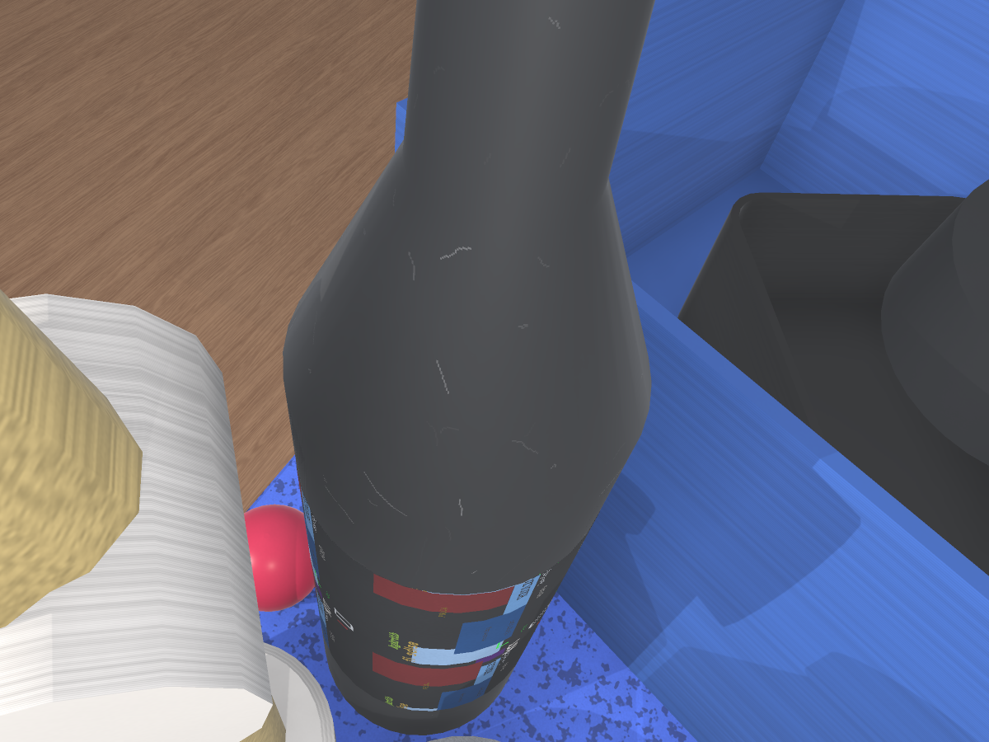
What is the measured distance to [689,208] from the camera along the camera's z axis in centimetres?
46.4

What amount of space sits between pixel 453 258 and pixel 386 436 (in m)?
0.036

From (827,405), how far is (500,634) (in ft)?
0.851

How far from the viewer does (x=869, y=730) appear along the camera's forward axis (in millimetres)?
220

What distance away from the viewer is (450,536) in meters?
0.148

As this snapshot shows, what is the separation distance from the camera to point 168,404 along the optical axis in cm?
12.1

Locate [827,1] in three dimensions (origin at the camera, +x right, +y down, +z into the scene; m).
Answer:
(0.166, -0.184, 0.398)

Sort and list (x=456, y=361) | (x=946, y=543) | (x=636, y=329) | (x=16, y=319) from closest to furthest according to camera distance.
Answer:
(x=16, y=319) → (x=456, y=361) → (x=636, y=329) → (x=946, y=543)

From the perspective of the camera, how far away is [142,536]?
0.105 m

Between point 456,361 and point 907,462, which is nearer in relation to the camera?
point 456,361

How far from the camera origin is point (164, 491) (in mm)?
111

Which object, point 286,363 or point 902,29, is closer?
point 286,363

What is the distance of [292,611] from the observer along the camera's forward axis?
0.314 metres

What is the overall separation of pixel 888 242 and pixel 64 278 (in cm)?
115.0

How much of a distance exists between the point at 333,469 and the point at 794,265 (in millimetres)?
330

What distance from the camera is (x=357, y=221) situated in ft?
0.445

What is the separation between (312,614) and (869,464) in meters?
0.265

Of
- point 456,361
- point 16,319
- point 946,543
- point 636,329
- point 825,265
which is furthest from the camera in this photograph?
point 825,265

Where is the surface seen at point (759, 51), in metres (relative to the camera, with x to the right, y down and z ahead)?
(0.126, -0.152, 0.382)

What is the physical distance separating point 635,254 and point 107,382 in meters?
0.365

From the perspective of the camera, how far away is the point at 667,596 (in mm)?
265

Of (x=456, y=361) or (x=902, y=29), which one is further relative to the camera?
(x=902, y=29)

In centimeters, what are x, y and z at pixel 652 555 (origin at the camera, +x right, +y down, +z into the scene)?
(5.1, 6.0, 25.9)
